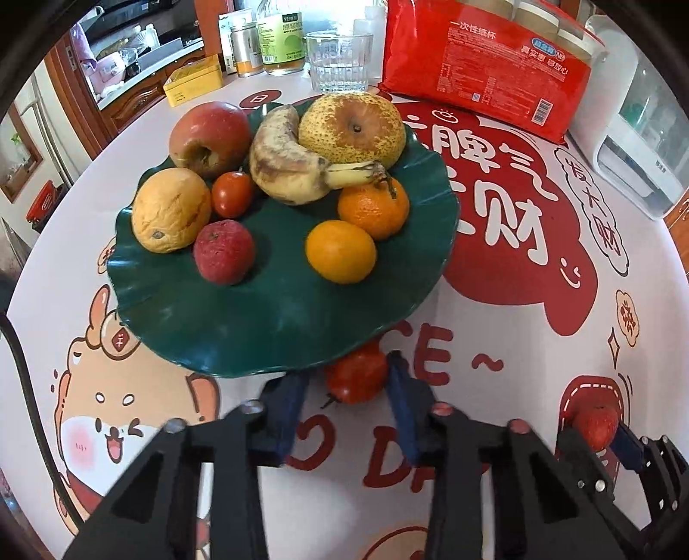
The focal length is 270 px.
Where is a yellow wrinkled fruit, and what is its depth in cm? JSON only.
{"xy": [171, 210], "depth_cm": 11.8}
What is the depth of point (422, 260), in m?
0.130
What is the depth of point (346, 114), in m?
0.134
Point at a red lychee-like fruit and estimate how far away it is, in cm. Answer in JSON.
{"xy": [223, 252], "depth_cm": 12.1}
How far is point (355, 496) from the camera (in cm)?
9.8
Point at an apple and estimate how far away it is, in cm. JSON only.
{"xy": [210, 139], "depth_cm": 14.3}
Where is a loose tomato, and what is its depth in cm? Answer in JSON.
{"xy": [356, 376], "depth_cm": 10.7}
